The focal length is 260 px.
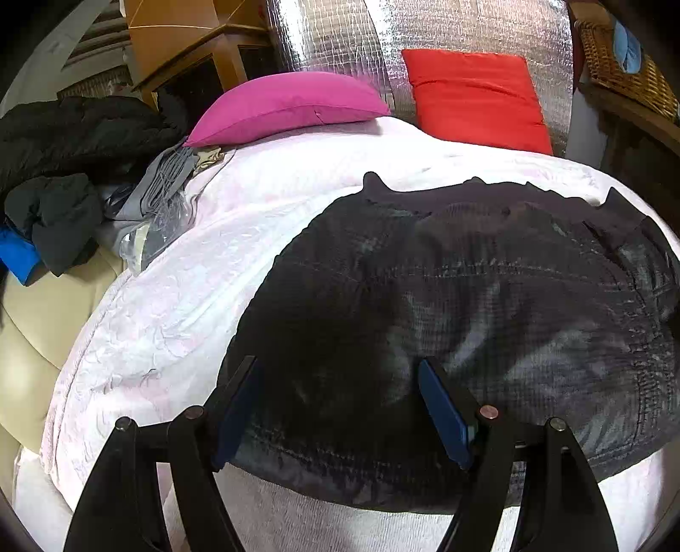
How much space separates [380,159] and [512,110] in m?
0.474

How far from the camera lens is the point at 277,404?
0.114 metres

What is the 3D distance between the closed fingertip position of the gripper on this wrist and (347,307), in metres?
0.032

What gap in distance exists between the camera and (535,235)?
0.138 m

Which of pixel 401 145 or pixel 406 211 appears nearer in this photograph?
pixel 406 211

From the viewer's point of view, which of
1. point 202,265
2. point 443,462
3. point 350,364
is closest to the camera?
point 443,462

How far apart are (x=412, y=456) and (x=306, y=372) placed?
64 millimetres

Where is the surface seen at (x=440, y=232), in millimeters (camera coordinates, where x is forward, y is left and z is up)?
(162, -68, 39)

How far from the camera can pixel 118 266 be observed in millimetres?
404

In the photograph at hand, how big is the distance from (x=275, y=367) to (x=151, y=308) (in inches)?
10.79

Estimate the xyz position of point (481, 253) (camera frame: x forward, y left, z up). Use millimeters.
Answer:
(137, -85, 22)

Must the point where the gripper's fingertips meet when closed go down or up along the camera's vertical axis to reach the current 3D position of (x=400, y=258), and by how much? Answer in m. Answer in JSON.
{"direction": "up", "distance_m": 0.056}

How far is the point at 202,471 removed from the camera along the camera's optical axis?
47 millimetres

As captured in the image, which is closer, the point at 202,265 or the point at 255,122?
the point at 202,265

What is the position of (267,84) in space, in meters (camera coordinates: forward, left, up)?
(0.403, 0.146, 0.431)

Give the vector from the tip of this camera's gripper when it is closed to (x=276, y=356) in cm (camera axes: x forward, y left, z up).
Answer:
(0.3, 3.3, 0.0)

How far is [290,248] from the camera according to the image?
0.203m

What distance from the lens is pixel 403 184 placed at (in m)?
0.355

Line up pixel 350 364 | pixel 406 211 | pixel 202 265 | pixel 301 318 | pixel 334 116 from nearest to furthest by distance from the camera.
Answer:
pixel 350 364 → pixel 301 318 → pixel 406 211 → pixel 202 265 → pixel 334 116

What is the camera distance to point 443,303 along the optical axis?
0.430ft

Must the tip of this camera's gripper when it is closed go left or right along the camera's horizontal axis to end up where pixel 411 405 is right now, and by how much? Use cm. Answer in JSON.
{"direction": "right", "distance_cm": 3.2}

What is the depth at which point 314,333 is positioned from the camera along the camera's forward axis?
139 mm

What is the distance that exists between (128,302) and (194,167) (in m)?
0.307

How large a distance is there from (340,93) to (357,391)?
0.478m

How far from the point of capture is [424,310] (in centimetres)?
13.3

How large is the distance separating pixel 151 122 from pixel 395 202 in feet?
1.836

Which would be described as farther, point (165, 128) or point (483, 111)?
point (483, 111)
